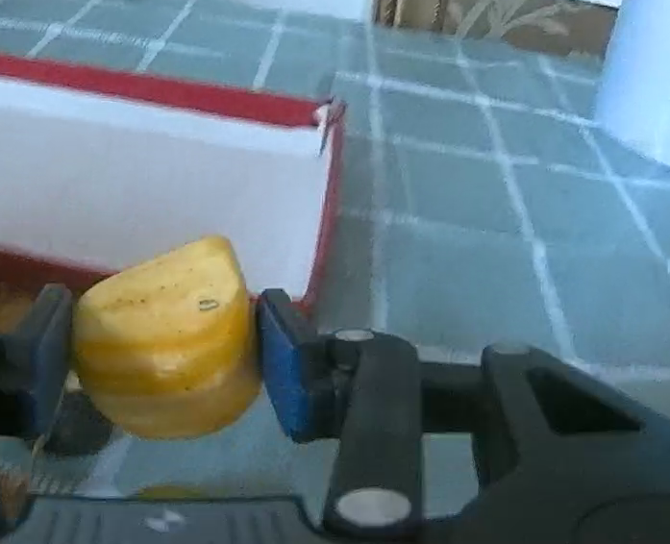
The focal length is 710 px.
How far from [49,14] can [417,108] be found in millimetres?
338

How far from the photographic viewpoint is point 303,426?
0.102 m

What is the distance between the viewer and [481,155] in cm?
48.5

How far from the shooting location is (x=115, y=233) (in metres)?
0.331

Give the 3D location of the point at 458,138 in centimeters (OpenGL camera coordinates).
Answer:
(8.9, 9.1, -50.2)

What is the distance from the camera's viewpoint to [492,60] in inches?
26.53

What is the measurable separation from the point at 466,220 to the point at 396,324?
0.113 m

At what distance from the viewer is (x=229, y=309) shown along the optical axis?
0.130 m

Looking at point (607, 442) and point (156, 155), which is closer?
point (607, 442)

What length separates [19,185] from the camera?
0.346 m

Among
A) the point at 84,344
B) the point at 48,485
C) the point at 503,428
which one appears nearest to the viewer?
the point at 503,428

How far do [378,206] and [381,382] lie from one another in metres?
0.318

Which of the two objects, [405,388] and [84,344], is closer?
[405,388]

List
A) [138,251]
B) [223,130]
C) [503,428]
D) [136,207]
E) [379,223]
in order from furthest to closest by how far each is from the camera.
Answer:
1. [223,130]
2. [379,223]
3. [136,207]
4. [138,251]
5. [503,428]

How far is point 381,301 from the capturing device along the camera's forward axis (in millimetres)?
332

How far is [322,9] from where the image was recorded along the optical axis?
859 mm

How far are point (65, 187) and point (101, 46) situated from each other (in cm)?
22.9

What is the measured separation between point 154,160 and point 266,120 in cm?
7.2

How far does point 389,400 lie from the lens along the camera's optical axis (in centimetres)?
8.5

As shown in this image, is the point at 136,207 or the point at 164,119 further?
the point at 164,119

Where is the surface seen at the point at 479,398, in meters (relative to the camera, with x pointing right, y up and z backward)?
(0.019, -0.017, -0.093)

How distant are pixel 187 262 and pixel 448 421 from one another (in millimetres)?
65

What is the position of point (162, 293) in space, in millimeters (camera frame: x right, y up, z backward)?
(-32, -4, -131)
